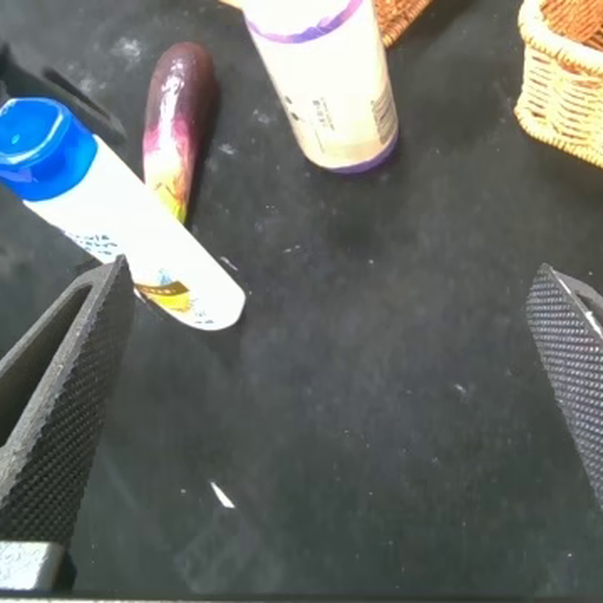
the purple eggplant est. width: 0.05 m
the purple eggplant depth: 0.38 m
